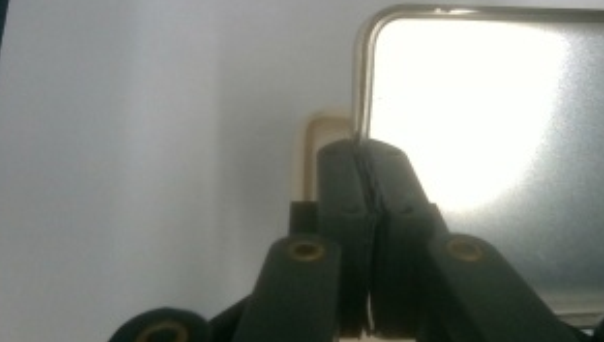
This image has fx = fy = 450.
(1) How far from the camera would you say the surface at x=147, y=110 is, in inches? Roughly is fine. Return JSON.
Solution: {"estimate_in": 7}
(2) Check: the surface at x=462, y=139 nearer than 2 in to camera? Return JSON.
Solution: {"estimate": false}
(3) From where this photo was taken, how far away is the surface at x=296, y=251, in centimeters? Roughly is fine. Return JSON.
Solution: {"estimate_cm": 7}
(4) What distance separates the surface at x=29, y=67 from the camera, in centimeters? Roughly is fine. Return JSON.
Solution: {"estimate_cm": 18}
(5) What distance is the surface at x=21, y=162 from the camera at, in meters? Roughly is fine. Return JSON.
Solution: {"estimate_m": 0.17}
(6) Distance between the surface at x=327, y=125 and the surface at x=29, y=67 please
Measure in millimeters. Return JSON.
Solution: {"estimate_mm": 120}
